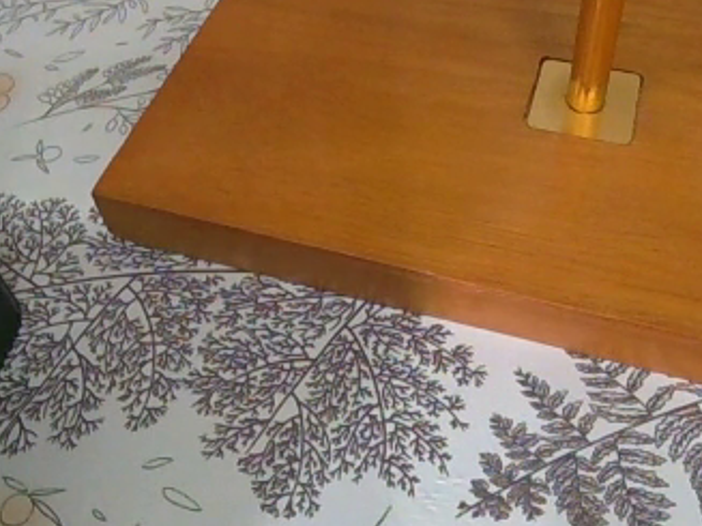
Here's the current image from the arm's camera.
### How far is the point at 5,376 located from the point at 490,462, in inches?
Around 4.3in

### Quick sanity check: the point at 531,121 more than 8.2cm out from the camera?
Yes

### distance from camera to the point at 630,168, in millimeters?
Around 190mm

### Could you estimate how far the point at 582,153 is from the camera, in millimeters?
Around 193mm

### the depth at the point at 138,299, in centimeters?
Around 20.2cm

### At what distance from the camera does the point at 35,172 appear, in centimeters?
Around 22.7cm

